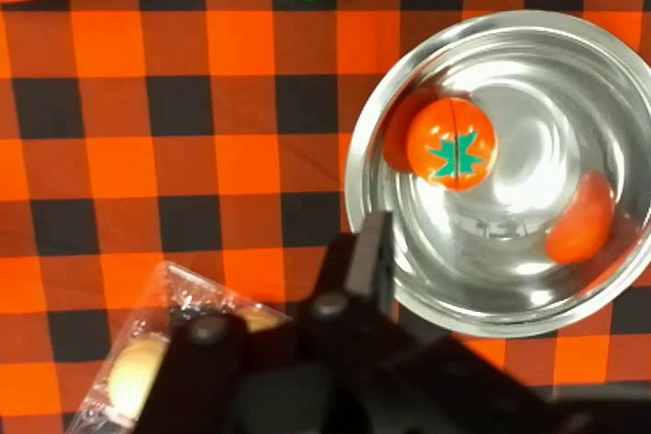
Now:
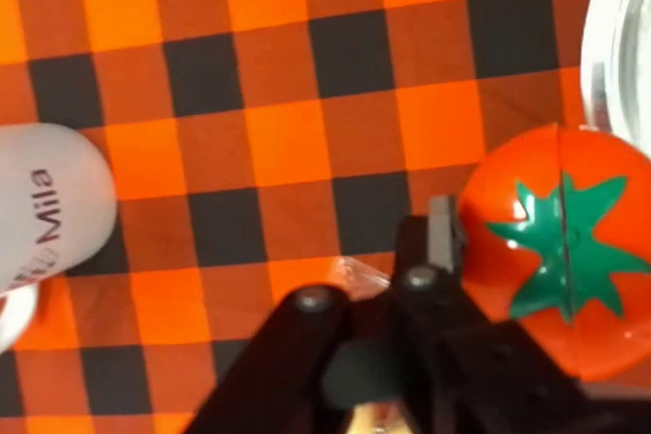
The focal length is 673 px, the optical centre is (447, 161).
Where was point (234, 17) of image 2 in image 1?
[80, 66]
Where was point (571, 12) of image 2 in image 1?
[350, 95]
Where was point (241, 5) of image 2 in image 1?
[86, 57]
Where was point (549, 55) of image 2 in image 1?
[332, 123]
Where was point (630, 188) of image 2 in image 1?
hidden
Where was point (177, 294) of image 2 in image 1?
[18, 276]
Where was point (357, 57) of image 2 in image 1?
[184, 108]
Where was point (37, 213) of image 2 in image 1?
out of view
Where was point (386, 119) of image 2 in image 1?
[205, 156]
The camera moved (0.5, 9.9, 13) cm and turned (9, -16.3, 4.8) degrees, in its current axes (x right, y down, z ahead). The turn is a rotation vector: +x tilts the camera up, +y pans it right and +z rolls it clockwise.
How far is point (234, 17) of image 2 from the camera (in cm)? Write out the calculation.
Match in image 1: (80, 66)
Lens distortion: small
Corrected for the turn = (80, 66) rotated by (-9, 16.3, -4.8) degrees = (300, 197)
Shift in y = 197 − 17 = 180 px
Pixels from centre = 197 − 161 = 36 px
Depth = (focal length × move down − pixels from centre × move ahead) ÷ shift = (673 × 9.9 − 36 × 13) ÷ 180 = (6662.7 − 468) ÷ 180 = 6194.7 ÷ 180 = 34.4 cm
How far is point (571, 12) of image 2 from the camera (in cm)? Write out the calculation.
Match in image 1: (350, 95)
Lens distortion: small
Corrected for the turn = (350, 95) rotated by (-9, 16.3, -4.8) degrees = (542, 202)
Shift in y = 202 − 12 = 190 px
Pixels from centre = 202 − 161 = 41 px
Depth = (focal length × move down − pixels from centre × move ahead) ÷ shift = (673 × 9.9 − 41 × 13) ÷ 190 = (6662.7 − 533) ÷ 190 = 6129.7 ÷ 190 = 32.3 cm
